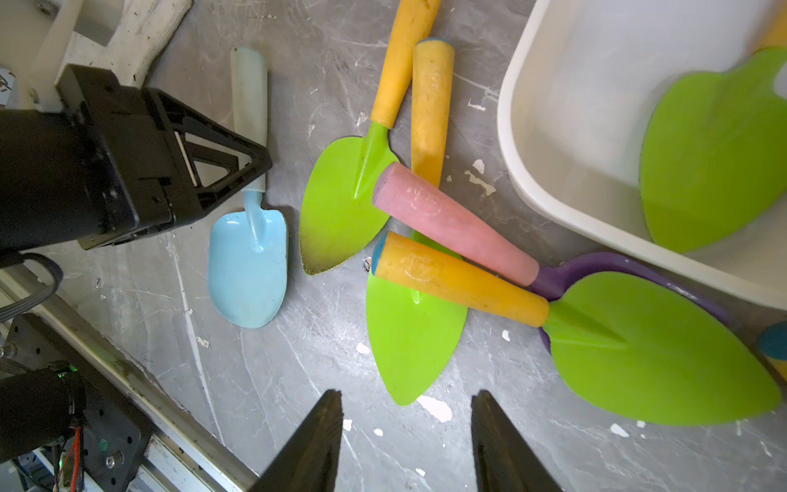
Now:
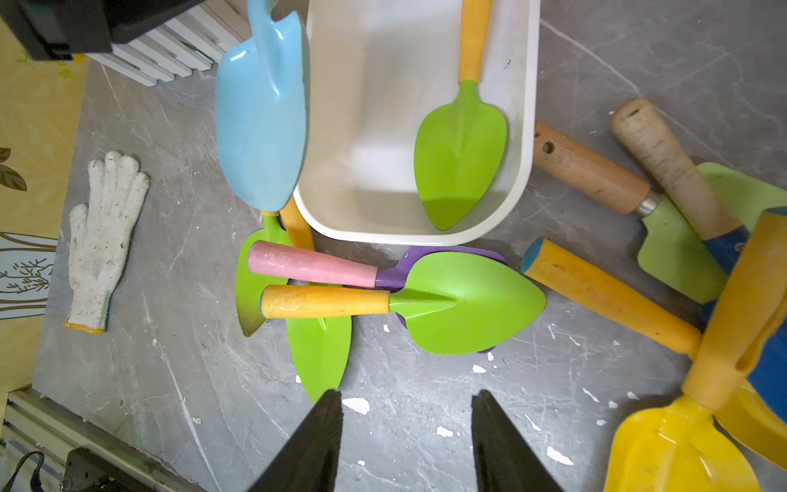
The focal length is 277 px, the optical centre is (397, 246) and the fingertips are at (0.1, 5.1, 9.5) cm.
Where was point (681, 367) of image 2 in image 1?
out of view
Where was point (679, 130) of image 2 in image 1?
out of view
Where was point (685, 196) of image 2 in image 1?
out of view
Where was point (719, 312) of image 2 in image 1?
out of view
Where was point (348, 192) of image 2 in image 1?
[535, 136]
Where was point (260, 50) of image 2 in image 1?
out of view
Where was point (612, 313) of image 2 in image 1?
out of view
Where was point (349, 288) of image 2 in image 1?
[499, 277]
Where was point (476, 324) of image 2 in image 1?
[647, 384]
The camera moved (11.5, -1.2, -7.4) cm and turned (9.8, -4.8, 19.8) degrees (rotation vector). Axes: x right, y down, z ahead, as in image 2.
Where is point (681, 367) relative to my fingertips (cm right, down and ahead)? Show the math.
Match in image 1: out of view, so can't triangulate
Estimated depth ≈ 17.2 cm
Right of the camera ≈ 17.7 cm
Down from the camera ≈ 7.0 cm
From the fingertips = (right, down, depth) - fingertips = (17.7, 7.0, 17.2) - (0.1, 5.1, 9.5) = (17.6, 1.9, 7.7) cm
Between the fingers? no
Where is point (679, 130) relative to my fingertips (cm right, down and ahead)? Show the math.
Match in image 1: out of view, so can't triangulate
Estimated depth ≈ 18.4 cm
Right of the camera ≈ 18.8 cm
Down from the camera ≈ -7.2 cm
From the fingertips = (right, down, depth) - fingertips = (18.8, -7.2, 18.4) - (0.1, 5.1, 9.5) = (18.7, -12.3, 8.9) cm
Between the fingers? no
